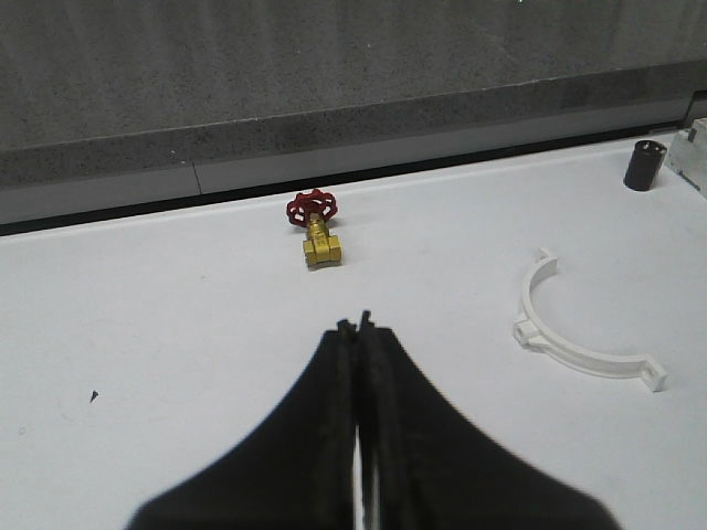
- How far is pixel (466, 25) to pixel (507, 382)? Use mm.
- Around 472 mm
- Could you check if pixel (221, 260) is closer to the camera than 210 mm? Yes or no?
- No
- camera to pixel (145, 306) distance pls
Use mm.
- Around 490 mm
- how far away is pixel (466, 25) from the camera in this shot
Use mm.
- Around 692 mm
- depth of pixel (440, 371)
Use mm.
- Around 424 mm
